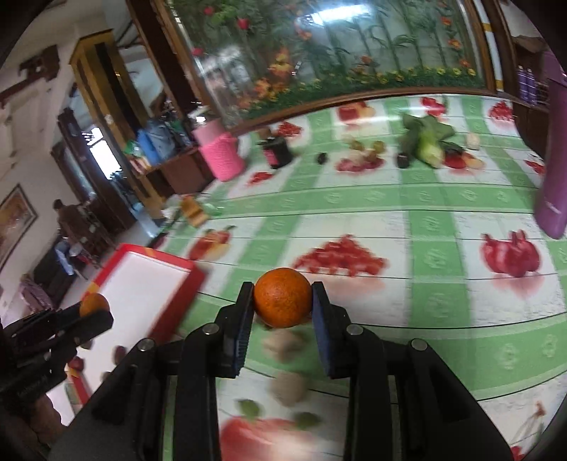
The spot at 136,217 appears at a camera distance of 329.0cm.
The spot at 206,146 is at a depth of 44.0cm.
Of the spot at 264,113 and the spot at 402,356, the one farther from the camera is the spot at 264,113.
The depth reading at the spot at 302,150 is 47.5cm.
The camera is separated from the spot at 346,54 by 83.9cm.
